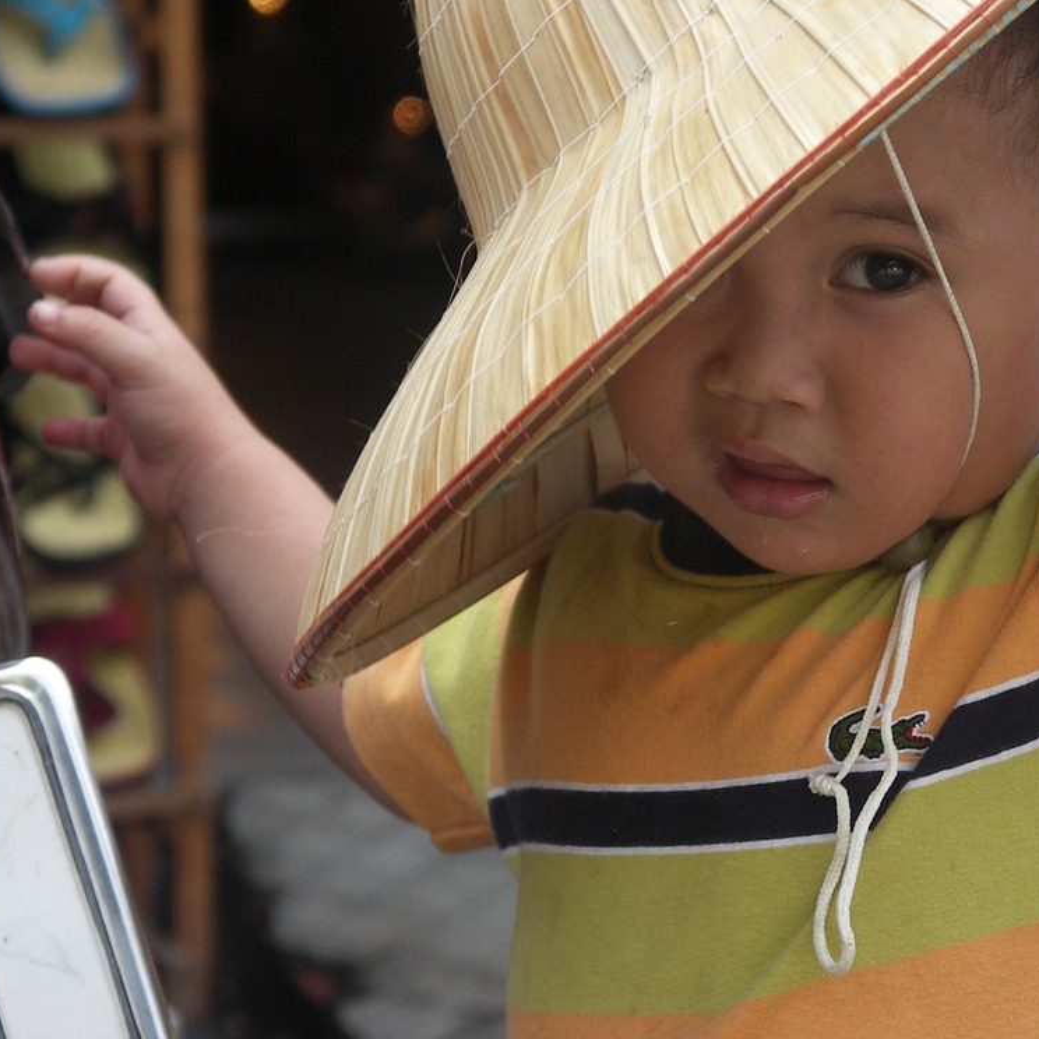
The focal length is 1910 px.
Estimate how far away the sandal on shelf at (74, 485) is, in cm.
253.9
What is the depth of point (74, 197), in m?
2.500
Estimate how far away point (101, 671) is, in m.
2.619
